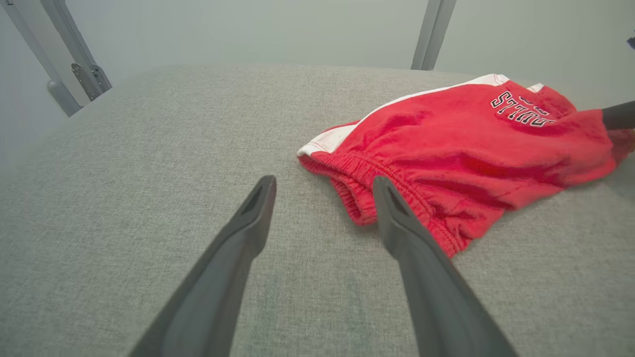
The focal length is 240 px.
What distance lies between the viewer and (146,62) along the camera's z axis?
72.5 centimetres

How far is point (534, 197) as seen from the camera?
0.592 feet

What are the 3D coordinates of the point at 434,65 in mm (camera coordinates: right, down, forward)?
(344, -308, 704)

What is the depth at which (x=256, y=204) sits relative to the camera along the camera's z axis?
0.09 metres

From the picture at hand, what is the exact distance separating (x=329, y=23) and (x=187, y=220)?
64.2cm

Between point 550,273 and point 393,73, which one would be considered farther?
point 393,73

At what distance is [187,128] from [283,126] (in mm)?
104

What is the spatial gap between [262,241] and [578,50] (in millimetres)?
1009

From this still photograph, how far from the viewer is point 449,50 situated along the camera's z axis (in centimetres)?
67.5

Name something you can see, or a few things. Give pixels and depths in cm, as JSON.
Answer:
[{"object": "waistband", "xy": [356, 179], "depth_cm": 16.4}]

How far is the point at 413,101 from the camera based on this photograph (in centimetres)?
24.1

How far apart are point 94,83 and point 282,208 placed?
0.95 metres

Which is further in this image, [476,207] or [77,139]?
[77,139]

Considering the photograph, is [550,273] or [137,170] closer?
[550,273]

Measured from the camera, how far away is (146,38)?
679 mm

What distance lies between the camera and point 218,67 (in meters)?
0.39

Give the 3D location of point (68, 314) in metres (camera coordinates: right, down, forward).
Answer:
(-0.153, 0.089, 0.137)

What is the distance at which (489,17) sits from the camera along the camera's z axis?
60.9 centimetres
